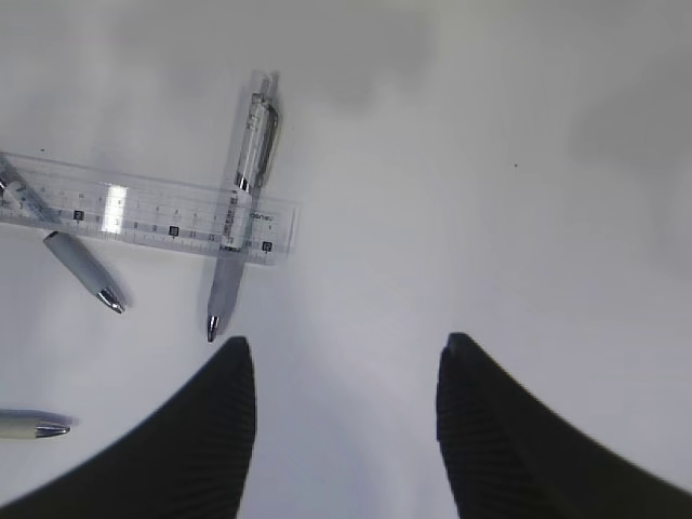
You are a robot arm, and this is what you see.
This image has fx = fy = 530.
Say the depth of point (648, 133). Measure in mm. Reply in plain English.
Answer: Along the camera's viewing axis, point (648, 133) is 298 mm out.
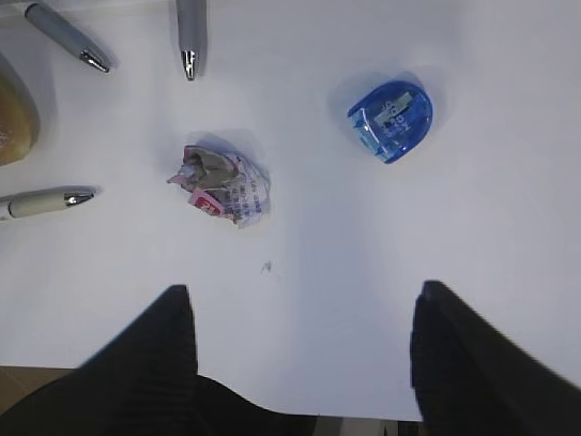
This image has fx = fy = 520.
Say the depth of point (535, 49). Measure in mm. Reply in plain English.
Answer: Along the camera's viewing axis, point (535, 49) is 256 mm out.
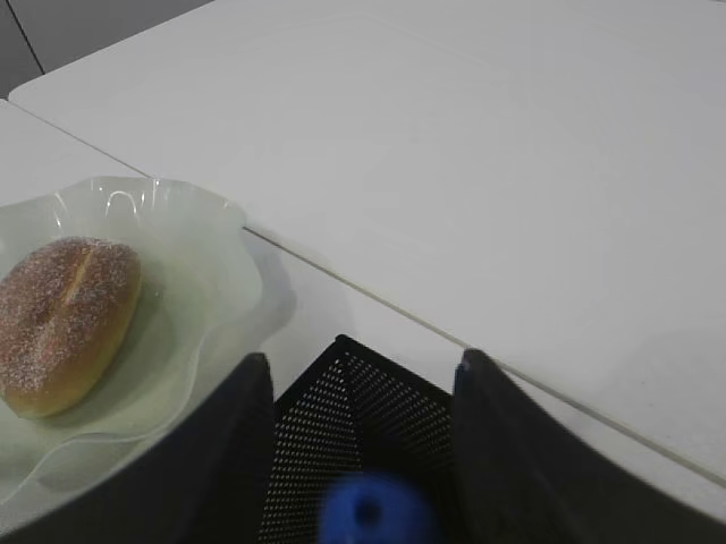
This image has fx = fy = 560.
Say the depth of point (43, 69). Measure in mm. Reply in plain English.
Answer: Along the camera's viewing axis, point (43, 69) is 1105 mm out.
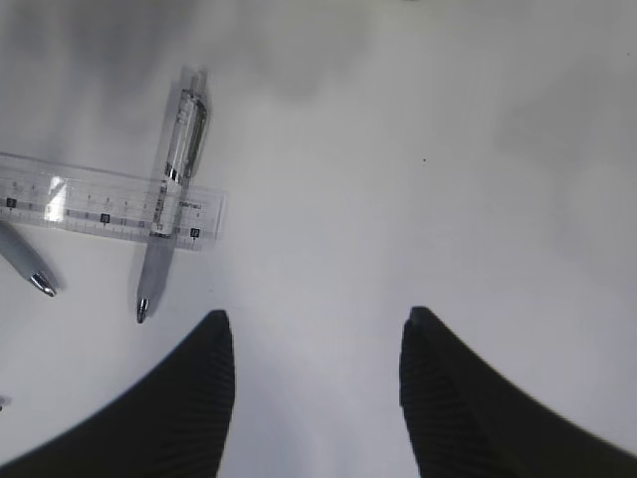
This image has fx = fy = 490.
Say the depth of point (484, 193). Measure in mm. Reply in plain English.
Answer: Along the camera's viewing axis, point (484, 193) is 312 mm out.
